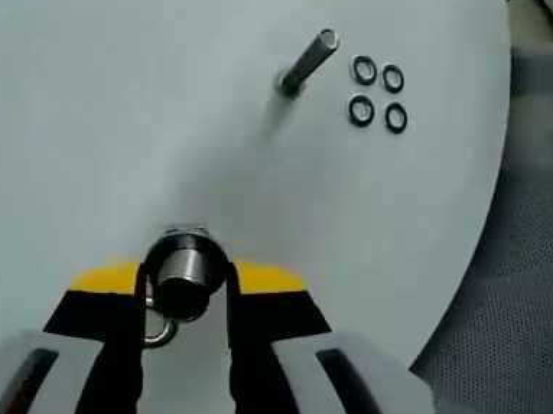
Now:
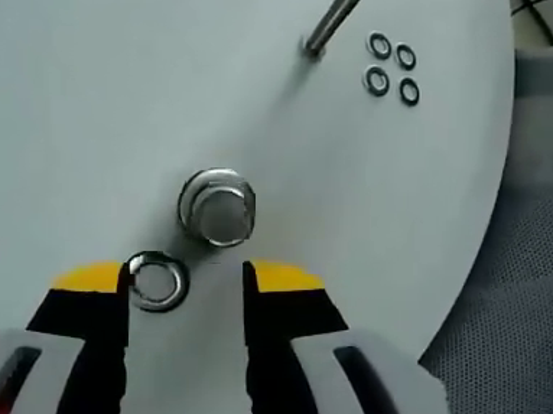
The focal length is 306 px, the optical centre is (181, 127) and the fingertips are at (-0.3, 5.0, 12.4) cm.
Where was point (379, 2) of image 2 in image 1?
[361, 21]
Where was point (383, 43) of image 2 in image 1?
[368, 67]
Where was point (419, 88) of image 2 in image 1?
[407, 112]
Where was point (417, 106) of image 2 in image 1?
[405, 132]
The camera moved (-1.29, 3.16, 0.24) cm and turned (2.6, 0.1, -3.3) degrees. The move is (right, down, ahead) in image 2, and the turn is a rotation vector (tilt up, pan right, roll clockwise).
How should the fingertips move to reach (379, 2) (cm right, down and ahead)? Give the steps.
Same point in image 1: (361, 21)
Lens distortion: too large to triangulate
Depth by eye ≈ 17.3 cm
Right of the camera ≈ 14.2 cm
Down from the camera ≈ -9.1 cm
From the fingertips = (right, down, depth) - fingertips = (14.2, -9.1, 17.3) - (-0.3, 5.0, 12.4) = (14.5, -14.1, 4.9) cm
Between the fingers? no
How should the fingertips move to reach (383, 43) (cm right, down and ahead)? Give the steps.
Same point in image 1: (368, 67)
Lens distortion: too large to triangulate
Depth by eye ≈ 16.7 cm
Right of the camera ≈ 13.5 cm
Down from the camera ≈ -5.6 cm
From the fingertips = (right, down, depth) - fingertips = (13.5, -5.6, 16.7) - (-0.3, 5.0, 12.4) = (13.8, -10.6, 4.3) cm
Between the fingers? no
